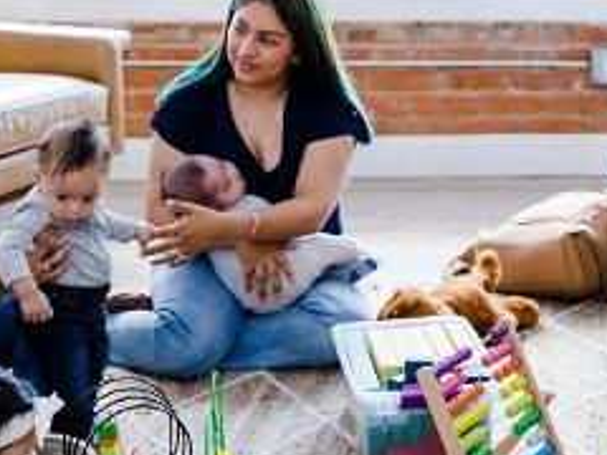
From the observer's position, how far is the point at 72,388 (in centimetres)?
373

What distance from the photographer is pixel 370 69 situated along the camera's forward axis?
6223 mm

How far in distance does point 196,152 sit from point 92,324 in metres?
0.66

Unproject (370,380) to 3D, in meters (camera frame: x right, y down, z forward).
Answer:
(0.14, 0.31, 3.79)

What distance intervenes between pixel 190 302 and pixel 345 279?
38 cm

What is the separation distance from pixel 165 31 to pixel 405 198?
1026 mm

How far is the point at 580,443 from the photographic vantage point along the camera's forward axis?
12.4ft

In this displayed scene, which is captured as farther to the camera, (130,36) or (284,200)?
(130,36)

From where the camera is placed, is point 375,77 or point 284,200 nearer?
point 284,200

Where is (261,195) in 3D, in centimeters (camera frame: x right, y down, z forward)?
(-10, -7, 429)

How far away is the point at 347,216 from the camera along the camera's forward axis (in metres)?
5.76

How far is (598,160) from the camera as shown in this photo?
6.18 m

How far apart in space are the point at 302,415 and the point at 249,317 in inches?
15.1

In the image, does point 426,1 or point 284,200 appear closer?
point 284,200

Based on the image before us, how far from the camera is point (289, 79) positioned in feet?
14.0

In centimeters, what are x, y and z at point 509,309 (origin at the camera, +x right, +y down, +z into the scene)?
(50, 20, 451)

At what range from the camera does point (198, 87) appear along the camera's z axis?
4294 mm

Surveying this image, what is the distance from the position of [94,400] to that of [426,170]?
265 cm

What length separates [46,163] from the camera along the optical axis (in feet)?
12.0

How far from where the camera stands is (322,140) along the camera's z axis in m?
4.22

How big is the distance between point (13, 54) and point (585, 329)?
2196 mm
